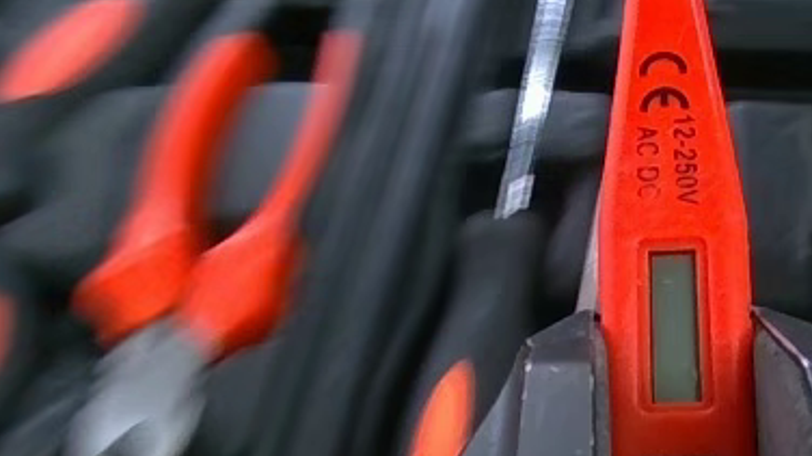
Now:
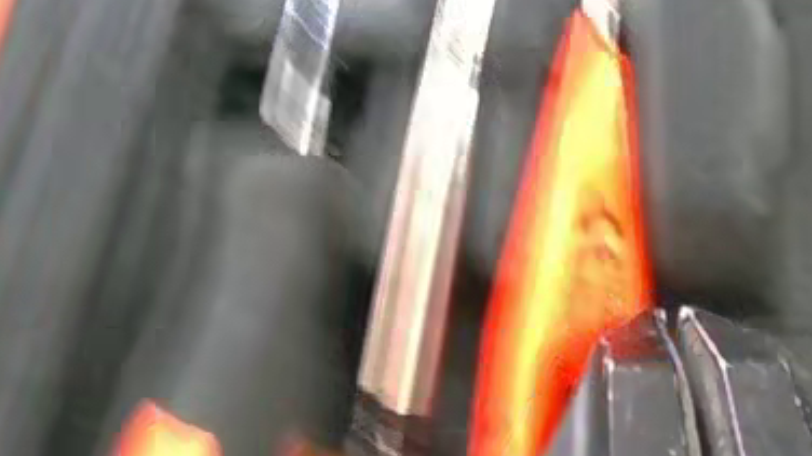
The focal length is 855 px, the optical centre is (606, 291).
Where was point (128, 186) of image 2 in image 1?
[405, 230]
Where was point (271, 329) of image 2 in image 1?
[496, 318]
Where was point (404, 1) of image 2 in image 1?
[578, 124]
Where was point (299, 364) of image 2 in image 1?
[512, 340]
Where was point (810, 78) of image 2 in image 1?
out of view
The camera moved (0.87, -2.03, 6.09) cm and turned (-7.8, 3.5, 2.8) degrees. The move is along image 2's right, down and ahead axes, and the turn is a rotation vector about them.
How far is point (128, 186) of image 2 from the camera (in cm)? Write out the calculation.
Same point in image 1: (405, 230)
Lens distortion: small
With the camera's turn undone = (405, 230) rotated by (7.8, -3.5, -2.8) degrees = (339, 121)
Disparity in x = 339 - 128 = 211 px
Pixels from centre = 339 - 606 = -267 px
Depth = (focal length × move right - pixels from centre × move ahead) / disparity = (855 × 0.87 - (-267) × 6.09) / 211 = (743.85 - (-1626.03)) / 211 = 2369.88 / 211 = 11.2 cm
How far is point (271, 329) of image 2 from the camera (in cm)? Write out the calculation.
Same point in image 1: (496, 318)
Lens distortion: small
With the camera's turn undone = (496, 318) rotated by (7.8, -3.5, -2.8) degrees = (440, 208)
Disparity in x = 440 - 271 = 169 px
Pixels from centre = 440 - 606 = -166 px
Depth = (focal length × move right - pixels from centre × move ahead) / disparity = (855 × 0.87 - (-166) × 6.09) / 169 = (743.85 - (-1010.94)) / 169 = 1754.79 / 169 = 10.4 cm
